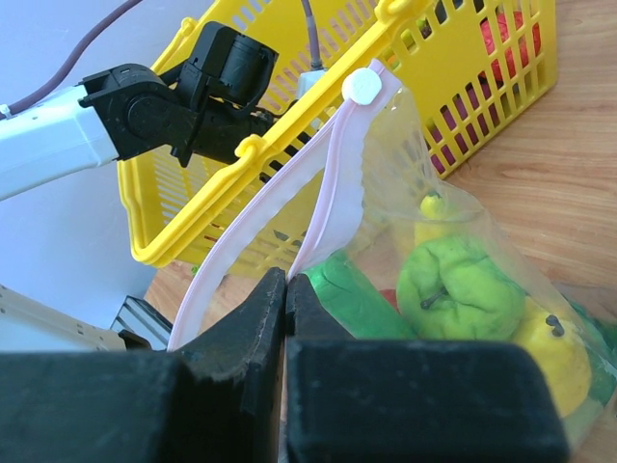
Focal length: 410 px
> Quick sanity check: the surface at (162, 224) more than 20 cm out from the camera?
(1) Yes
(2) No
1
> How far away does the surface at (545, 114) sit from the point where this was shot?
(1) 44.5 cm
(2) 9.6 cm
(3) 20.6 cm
1
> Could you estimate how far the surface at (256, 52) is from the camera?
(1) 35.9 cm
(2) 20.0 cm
1
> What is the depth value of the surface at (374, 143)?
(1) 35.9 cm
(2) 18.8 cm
2
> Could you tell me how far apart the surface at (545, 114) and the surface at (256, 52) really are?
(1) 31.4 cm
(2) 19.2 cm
1
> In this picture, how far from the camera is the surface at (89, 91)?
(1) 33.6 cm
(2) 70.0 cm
1
